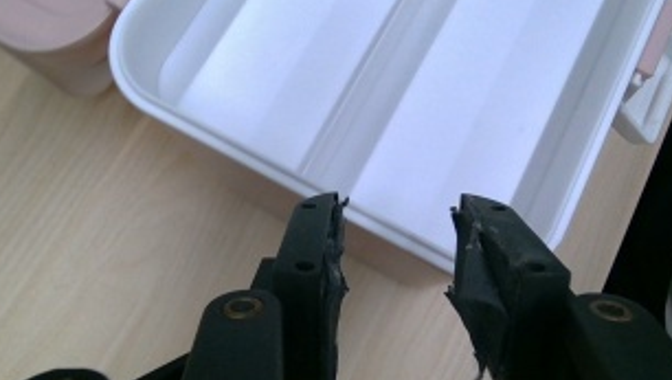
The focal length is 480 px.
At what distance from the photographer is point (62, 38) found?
0.551 ft

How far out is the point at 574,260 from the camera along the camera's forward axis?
0.27 m

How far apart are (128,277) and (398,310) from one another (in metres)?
0.15

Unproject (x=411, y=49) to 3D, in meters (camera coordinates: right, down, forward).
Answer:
(0.029, -0.054, 0.184)

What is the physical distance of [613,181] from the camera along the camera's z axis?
28.2 cm

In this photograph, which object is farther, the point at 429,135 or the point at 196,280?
the point at 196,280

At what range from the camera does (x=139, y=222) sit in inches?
10.94

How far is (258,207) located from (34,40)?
139 mm

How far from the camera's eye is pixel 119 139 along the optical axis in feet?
0.95

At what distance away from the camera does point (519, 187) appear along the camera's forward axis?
0.560 ft

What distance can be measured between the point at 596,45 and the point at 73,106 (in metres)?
0.28

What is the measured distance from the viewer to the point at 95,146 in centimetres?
28.9

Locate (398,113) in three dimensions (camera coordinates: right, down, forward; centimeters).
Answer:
(2.3, -2.8, 17.7)

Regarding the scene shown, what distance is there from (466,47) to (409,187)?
61 millimetres

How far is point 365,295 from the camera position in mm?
266

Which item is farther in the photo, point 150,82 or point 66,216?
point 66,216

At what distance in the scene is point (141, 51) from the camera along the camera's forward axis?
16.6 centimetres

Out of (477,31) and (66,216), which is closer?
(477,31)

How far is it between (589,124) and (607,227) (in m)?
0.15

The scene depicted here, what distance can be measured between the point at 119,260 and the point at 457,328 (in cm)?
19.4

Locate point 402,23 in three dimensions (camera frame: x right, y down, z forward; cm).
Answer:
(2.6, -6.5, 18.7)
